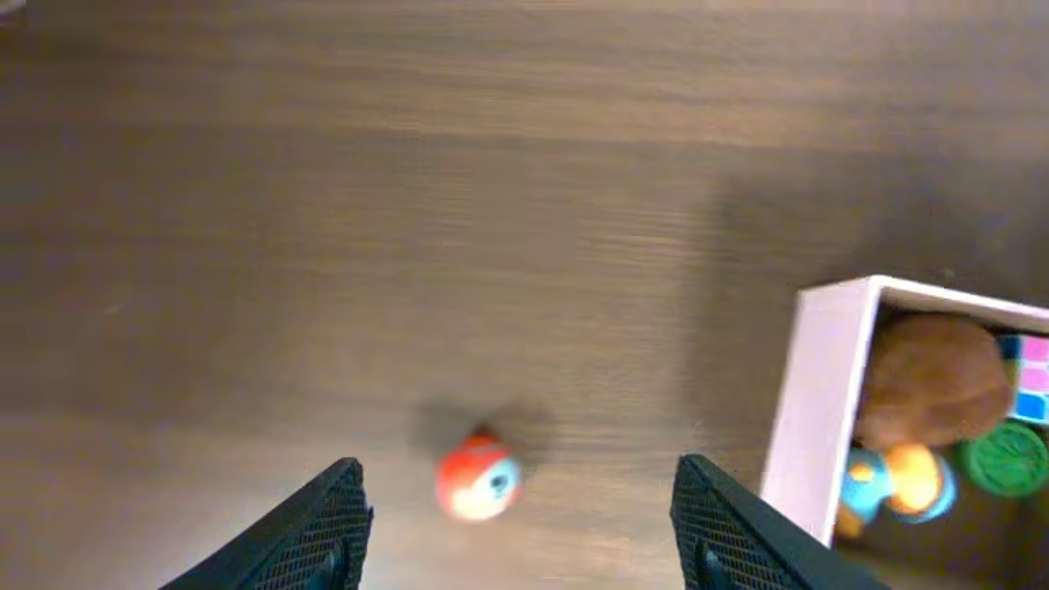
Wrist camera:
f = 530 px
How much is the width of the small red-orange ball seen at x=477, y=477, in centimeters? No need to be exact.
Around 6 cm

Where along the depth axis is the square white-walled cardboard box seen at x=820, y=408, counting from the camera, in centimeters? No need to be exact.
Around 35 cm

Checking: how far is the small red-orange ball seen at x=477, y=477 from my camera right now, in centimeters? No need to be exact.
Around 38 cm

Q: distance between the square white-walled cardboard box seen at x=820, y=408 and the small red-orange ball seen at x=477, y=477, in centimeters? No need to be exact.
Around 24 cm

